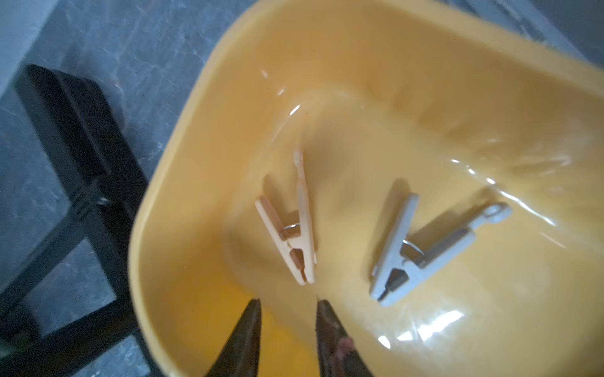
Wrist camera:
Q1. What's the camera's distance to the small yellow bin @ (156,195) in cm? No need to be exact. Reply in plain English.
A1. The small yellow bin @ (156,195) appears at a camera distance of 10 centimetres.

Q2. In the actual world, the small yellow bin @ (156,195) is how far from the white clothespin @ (422,251) in cm? No need to be exact. Reply in plain English.
A2. The Euclidean distance from the small yellow bin @ (156,195) to the white clothespin @ (422,251) measures 14 centimetres.

Q3. Under 8.4 centimetres from the camera, the orange-tan clothespin @ (294,235)?
A3. no

Q4. How far back from the lens is point (483,33) in cm? No need to be exact. Reply in plain English.
A4. From the viewpoint of this photo, point (483,33) is 6 centimetres away.

Q5. Any idea how far point (217,91) is from the orange-tan clothespin @ (294,235) in cm? No need to be exact. Reply in plain English.
A5. The straight-line distance between point (217,91) and the orange-tan clothespin @ (294,235) is 9 centimetres.

Q6. What distance separates the white clothespin @ (422,251) from the camera in cm? No need to be exact. Reply in plain English.
A6. Relative to the camera, the white clothespin @ (422,251) sits at a depth of 12 centimetres.

